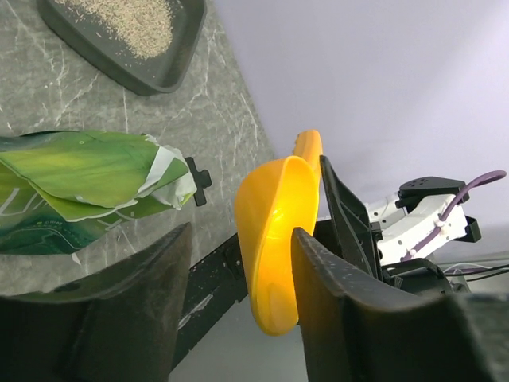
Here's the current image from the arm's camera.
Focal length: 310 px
Q: Identify the one nearer the gripper fingertips: the scoop seen at <266, 196> or the green bag seen at <71, 185>.
A: the scoop
